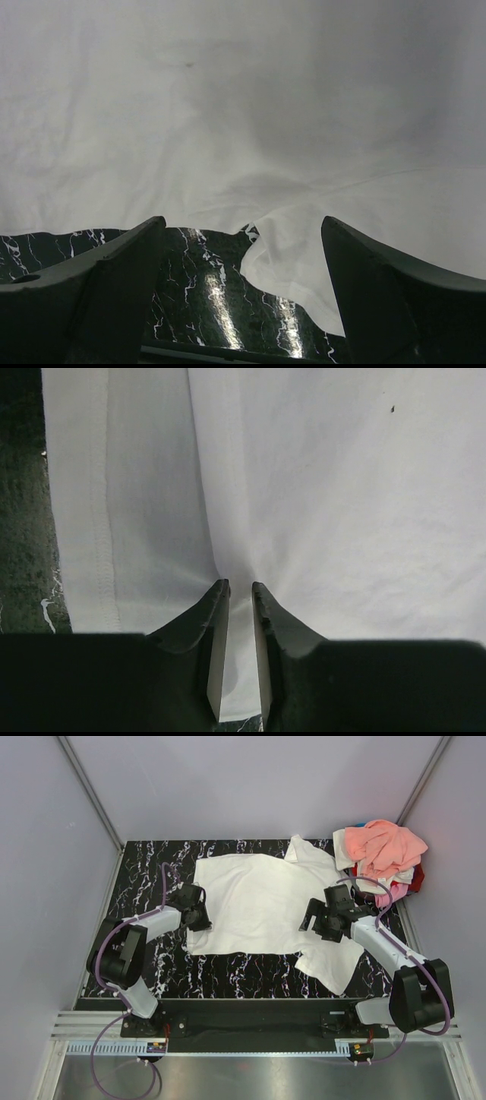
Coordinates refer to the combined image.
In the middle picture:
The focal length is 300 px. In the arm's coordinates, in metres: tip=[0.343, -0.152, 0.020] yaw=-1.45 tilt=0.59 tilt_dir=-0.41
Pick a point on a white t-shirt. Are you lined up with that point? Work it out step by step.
White t-shirt: pixel (341, 482)
Spot straight below the gripper: (234, 582)
Error right in the image ≈ 0.059 m
Error up in the image ≈ 0.051 m
Image right, in the arm's axes = (cos(yaw), sin(yaw)) = (cos(-1.45), sin(-1.45)) = (0.121, -0.993)
Image up, in the arm's axes = (-sin(yaw), cos(yaw)) = (0.993, 0.121)
Move = error right · image right + error up · image up = 0.059 · (0.121, -0.993) + 0.051 · (0.993, 0.121) = (0.058, -0.052) m
Goal = tip + move = (0.343, -0.152) + (0.058, -0.052) = (0.401, -0.204) m
Distance to move = √(0.058² + (-0.052)²) = 0.078 m
Lined up (within 0.02 m)? 0.078 ≥ 0.02, so no
